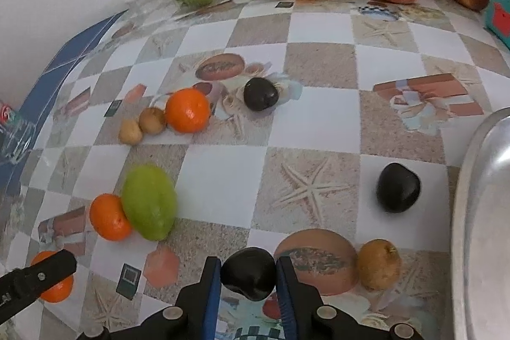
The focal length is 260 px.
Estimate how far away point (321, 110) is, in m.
0.186
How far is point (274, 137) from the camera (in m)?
0.189
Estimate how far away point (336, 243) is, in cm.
14.9
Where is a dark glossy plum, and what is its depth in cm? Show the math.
Pixel: (249, 274)
Edges: (239, 294), (262, 248)
Apparent size = sqrt((262 - 239)^2 + (294 - 248)^2) = 51 px
Real size: about 2.4 cm
Depth = focal length * real size / apparent size = 260 * 2.4 / 51 = 12.2 cm
